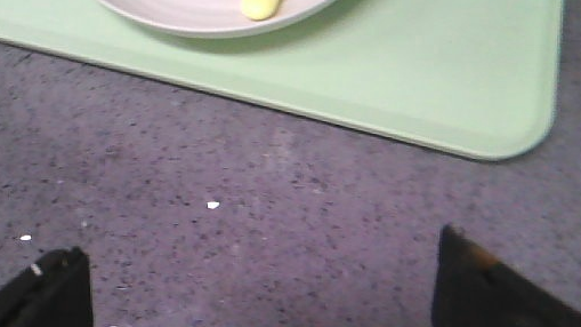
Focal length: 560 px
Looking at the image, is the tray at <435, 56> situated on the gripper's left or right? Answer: right
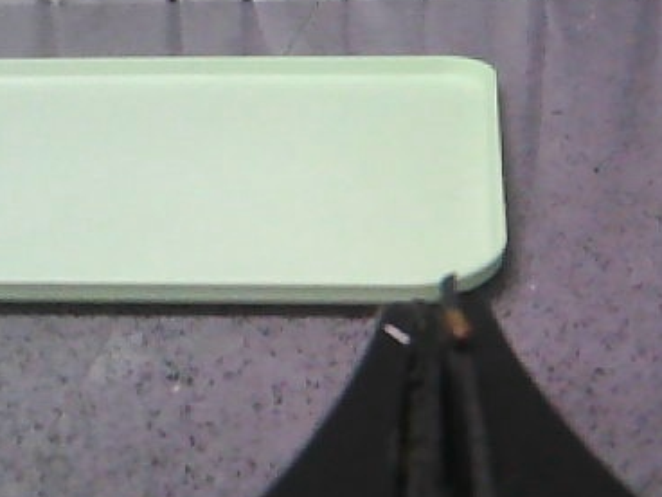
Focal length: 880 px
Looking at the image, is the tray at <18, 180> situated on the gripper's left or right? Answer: left
